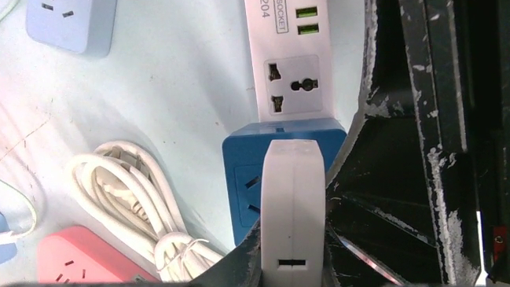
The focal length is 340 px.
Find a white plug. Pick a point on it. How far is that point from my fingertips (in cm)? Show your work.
Where the fingertips would meet: pixel (294, 227), depth ≈ 14.9 cm
White plug: pixel (293, 184), depth ≈ 9.2 cm
Forward = object depth − fingertip depth = 9.2 − 14.9 = -5.7 cm
Right of the fingertips ≈ 0.0 cm
Down from the fingertips ≈ -1.9 cm
Distance = √(forward² + right² + down²) = √((-5.7)² + 0.0² + (-1.9)²) = 6.0 cm
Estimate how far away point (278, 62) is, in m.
0.207
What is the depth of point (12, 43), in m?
0.254
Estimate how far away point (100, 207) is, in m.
0.234
